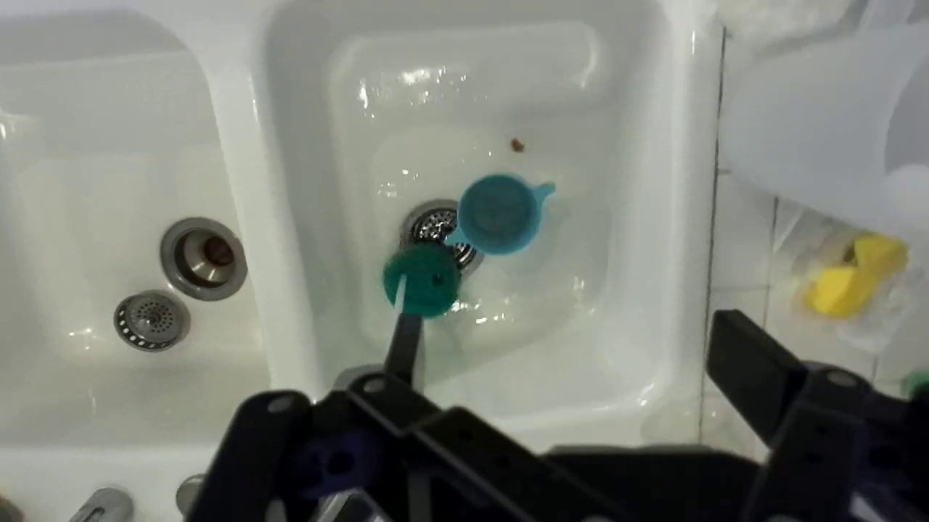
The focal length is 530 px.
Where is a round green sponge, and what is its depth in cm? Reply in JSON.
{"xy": [424, 262], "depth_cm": 67.5}
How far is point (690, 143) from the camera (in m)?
0.48
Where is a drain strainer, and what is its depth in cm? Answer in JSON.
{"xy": [430, 222], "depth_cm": 68.8}
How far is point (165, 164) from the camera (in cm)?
66.1
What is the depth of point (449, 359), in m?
0.70
